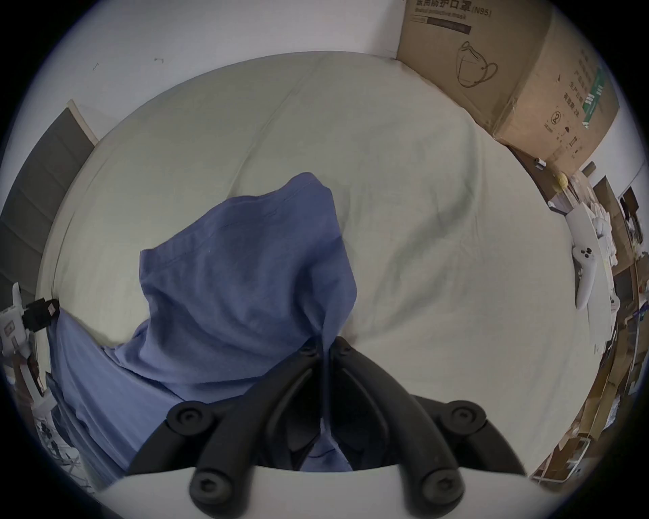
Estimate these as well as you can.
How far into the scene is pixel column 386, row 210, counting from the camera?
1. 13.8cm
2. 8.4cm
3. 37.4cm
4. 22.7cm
1
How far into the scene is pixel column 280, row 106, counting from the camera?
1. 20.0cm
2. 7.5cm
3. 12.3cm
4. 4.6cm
1
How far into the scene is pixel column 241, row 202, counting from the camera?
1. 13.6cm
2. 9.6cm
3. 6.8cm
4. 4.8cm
1
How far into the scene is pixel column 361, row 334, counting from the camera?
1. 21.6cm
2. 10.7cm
2
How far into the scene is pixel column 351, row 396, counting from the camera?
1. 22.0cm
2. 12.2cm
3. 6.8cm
3
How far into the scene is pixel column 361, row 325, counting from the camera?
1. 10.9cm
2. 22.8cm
1
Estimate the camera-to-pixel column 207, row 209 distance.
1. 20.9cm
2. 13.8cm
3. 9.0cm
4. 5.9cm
2
